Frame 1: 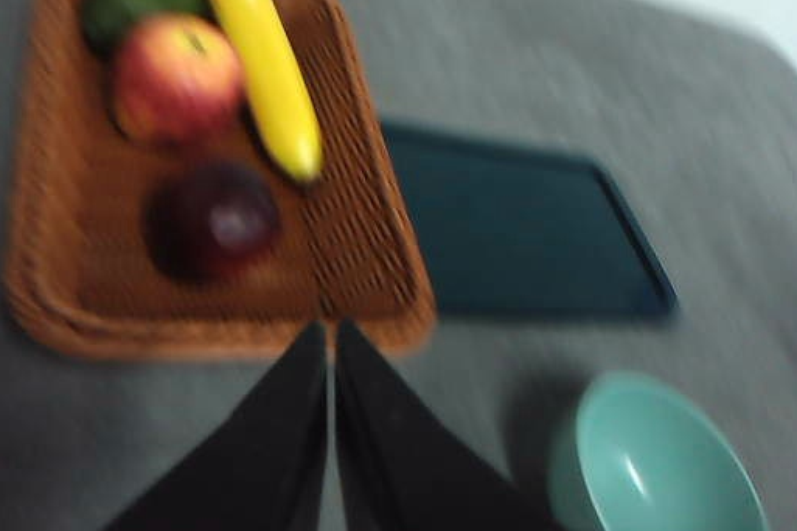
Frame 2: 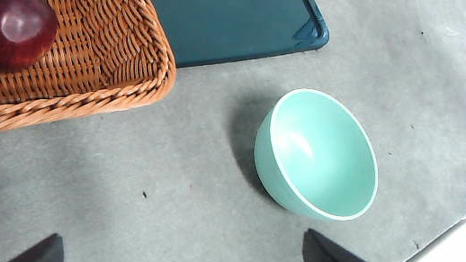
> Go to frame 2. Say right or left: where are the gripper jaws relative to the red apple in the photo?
right
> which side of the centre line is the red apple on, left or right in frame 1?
left
